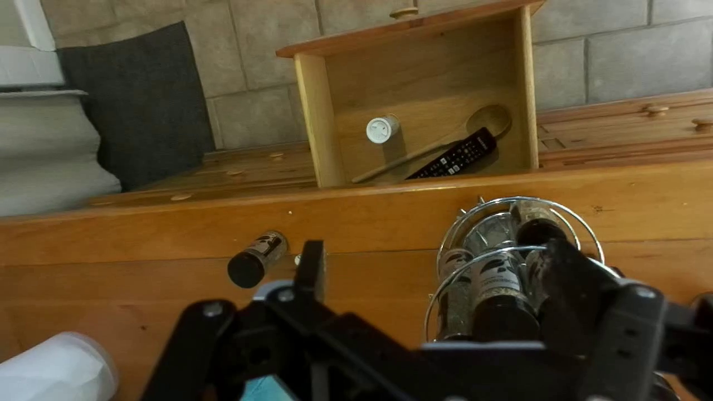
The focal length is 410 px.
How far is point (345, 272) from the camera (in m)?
0.57
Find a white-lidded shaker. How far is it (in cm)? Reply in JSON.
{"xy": [383, 128], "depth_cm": 65.4}
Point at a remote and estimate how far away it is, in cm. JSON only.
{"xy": [462, 153], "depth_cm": 69.1}
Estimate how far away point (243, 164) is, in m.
1.17
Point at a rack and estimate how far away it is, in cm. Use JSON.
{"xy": [518, 199], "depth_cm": 46.4}
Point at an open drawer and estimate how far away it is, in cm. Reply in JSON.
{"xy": [417, 30], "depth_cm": 58.1}
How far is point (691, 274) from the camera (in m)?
0.46
